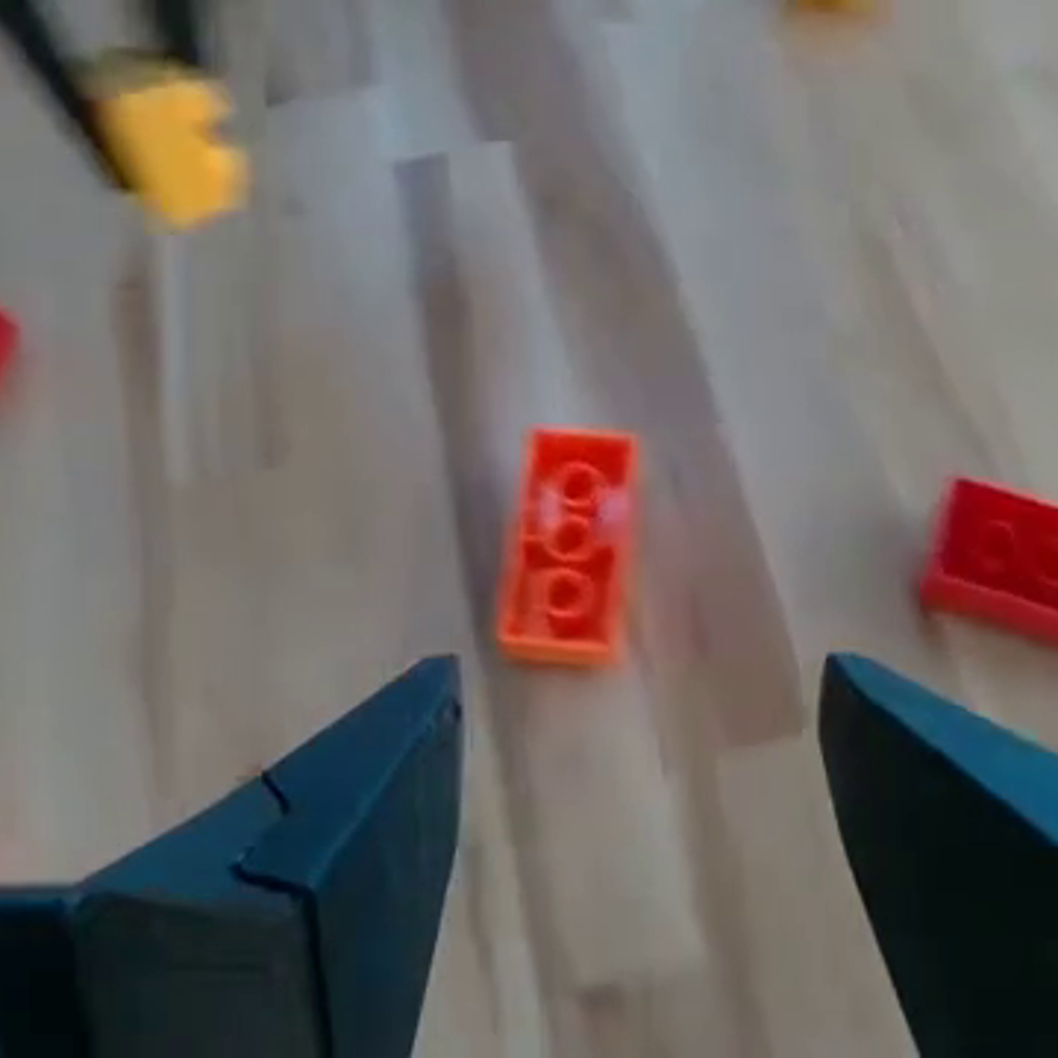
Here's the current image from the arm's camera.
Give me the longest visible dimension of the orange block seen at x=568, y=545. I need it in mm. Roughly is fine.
67 mm

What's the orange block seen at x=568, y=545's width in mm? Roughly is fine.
33 mm

